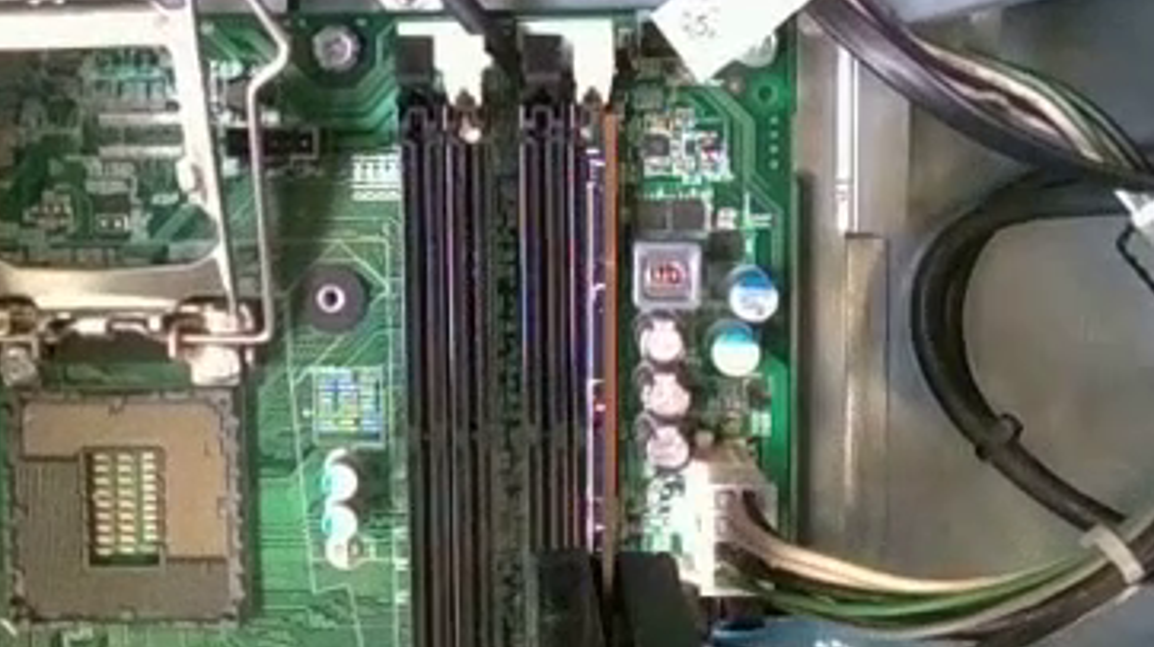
If someone meant to list the ram and the processor socket from left to right but mistakenly went right to left, which would they name first, the ram or the processor socket?
The ram.
Sorting the processor socket and the ram by pixel x in ascending order, which comes first, the ram or the processor socket?
The processor socket.
